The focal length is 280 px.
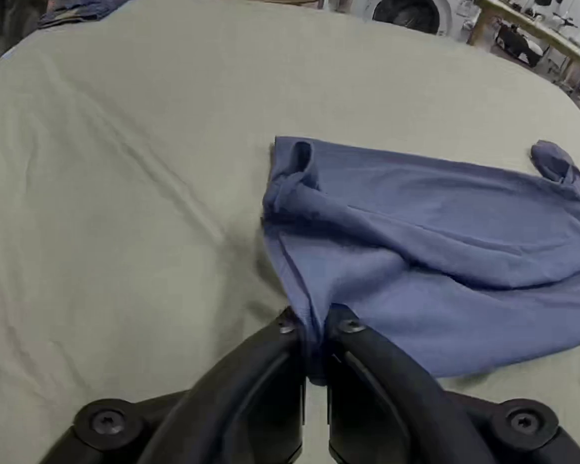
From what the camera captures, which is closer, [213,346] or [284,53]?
[213,346]

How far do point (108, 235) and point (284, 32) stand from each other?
0.55 m

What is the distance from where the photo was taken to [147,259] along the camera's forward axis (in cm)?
23.0

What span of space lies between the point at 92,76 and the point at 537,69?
494.8 centimetres

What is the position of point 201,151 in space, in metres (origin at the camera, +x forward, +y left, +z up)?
(0.299, 0.100, 0.087)

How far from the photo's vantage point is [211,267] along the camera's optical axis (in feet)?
0.77

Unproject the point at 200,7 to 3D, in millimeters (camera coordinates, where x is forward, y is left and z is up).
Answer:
(587, 264, 598)

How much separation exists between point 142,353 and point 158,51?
49.1cm

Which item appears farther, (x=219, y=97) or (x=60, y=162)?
(x=219, y=97)

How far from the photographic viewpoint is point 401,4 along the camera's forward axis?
94.4 cm

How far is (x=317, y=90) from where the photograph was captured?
39.7 cm

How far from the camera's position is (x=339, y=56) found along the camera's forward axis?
48.0cm

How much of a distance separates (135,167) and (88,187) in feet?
0.19

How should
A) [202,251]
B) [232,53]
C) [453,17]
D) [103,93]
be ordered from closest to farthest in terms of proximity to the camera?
1. [202,251]
2. [103,93]
3. [232,53]
4. [453,17]

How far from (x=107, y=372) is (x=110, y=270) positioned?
0.283 feet

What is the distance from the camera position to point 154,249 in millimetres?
235

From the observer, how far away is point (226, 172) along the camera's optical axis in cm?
28.8

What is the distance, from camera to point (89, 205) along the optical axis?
245 mm

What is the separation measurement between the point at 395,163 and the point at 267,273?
179 mm

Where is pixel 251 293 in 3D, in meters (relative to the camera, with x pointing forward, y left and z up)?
(0.229, 0.031, -0.051)

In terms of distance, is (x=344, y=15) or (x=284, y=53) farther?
(x=344, y=15)

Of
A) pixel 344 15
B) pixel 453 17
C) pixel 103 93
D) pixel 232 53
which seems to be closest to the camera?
pixel 103 93

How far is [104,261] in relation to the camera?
0.728 feet
